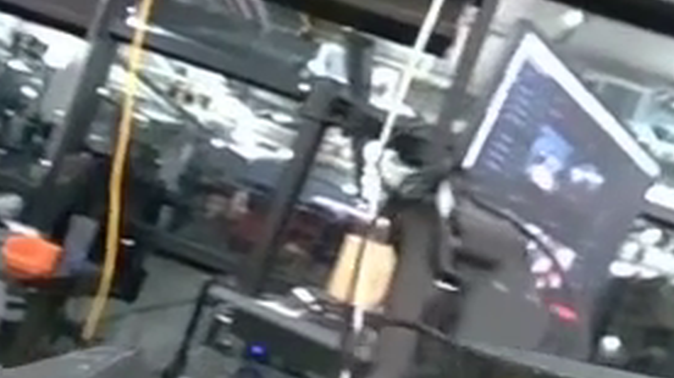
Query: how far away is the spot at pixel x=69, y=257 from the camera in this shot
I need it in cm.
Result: 229.2cm
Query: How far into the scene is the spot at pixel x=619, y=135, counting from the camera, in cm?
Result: 134.3cm
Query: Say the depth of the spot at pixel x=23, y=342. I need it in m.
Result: 2.285m
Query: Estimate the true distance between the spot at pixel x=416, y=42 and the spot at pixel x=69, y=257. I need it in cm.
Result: 156.3cm
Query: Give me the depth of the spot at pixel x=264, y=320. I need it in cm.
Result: 118.8cm
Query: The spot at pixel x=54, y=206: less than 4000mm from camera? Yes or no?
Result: yes
